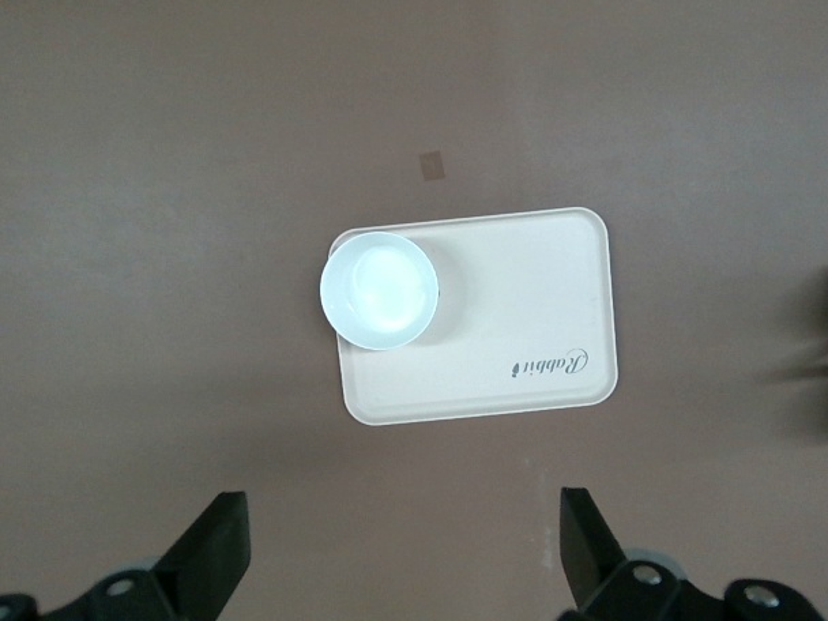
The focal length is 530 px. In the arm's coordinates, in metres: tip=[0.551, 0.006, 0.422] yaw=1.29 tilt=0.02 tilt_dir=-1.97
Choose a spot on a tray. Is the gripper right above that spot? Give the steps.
Tray: pixel (519, 338)
Spot straight below the gripper: (439, 323)
Gap right in the image: about 0.089 m
Gap up in the image: about -0.019 m
Image right, in the arm's axes = (cos(yaw), sin(yaw)) = (cos(1.29), sin(1.29)) = (0.277, 0.961)
Image up, in the arm's axes = (-sin(yaw), cos(yaw)) = (-0.961, 0.277)
Move = gap right * image right + gap up * image up = 0.089 * (0.277, 0.961) + (-0.019) * (-0.961, 0.277) = (0.043, 0.080) m
New position = tip + move = (0.551, 0.006) + (0.043, 0.080) = (0.594, 0.086) m
Length of the move = sqrt(0.043^2 + 0.080^2) = 0.091 m
Lined up (within 0.02 m)? 0.091 >= 0.02, so no
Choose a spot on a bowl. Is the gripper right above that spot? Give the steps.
Bowl: pixel (379, 283)
Spot straight below the gripper: (439, 323)
Gap right in the image: about -0.063 m
Gap up in the image: about 0.046 m
Image right, in the arm's axes = (cos(yaw), sin(yaw)) = (cos(1.29), sin(1.29)) = (0.277, 0.961)
Image up, in the arm's axes = (-sin(yaw), cos(yaw)) = (-0.961, 0.277)
Move = gap right * image right + gap up * image up = -0.063 * (0.277, 0.961) + 0.046 * (-0.961, 0.277) = (-0.062, -0.048) m
New position = tip + move = (0.551, 0.006) + (-0.062, -0.048) = (0.489, -0.042) m
Length of the move = sqrt((-0.062)^2 + (-0.048)^2) = 0.078 m
Lined up (within 0.02 m)? 0.078 >= 0.02, so no
